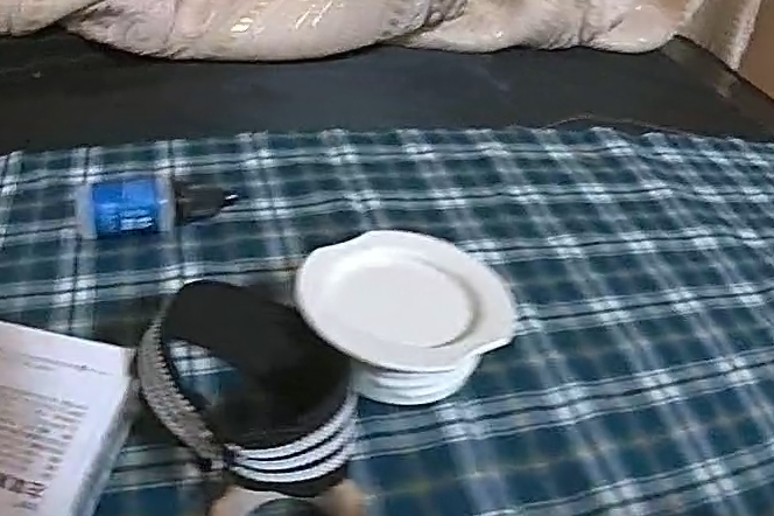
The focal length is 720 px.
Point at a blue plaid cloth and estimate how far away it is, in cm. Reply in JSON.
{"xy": [557, 383], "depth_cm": 22.2}
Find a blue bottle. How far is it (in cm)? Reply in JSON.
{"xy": [122, 210], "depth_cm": 24.6}
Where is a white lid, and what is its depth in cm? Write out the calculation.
Pixel: (403, 313)
Endpoints: (296, 294), (514, 308)
Size in pixels = √((514 − 296)² + (308 − 294)²) = 218 px
Physical size ≈ 6.5 cm
Distance = focal length × physical size / size in pixels = 720 × 6.5 / 218 = 21.5 cm
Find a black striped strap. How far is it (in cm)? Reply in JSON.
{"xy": [248, 401], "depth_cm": 20.7}
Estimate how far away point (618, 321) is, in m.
0.246
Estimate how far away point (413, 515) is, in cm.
18.4
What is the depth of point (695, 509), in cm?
19.0
